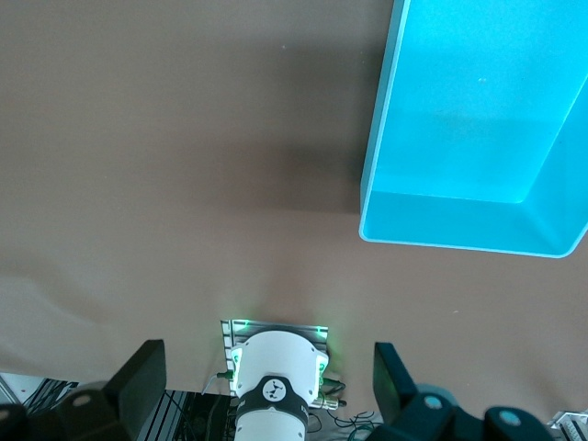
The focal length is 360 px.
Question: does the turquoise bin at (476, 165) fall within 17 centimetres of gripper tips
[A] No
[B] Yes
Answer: A

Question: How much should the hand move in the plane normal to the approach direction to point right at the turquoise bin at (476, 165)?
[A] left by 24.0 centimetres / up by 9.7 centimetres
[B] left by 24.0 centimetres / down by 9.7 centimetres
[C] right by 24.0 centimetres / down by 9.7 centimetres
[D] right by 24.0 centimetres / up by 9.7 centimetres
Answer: D

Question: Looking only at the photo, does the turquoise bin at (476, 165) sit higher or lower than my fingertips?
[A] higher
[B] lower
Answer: A

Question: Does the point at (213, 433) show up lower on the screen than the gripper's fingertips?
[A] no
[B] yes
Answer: B

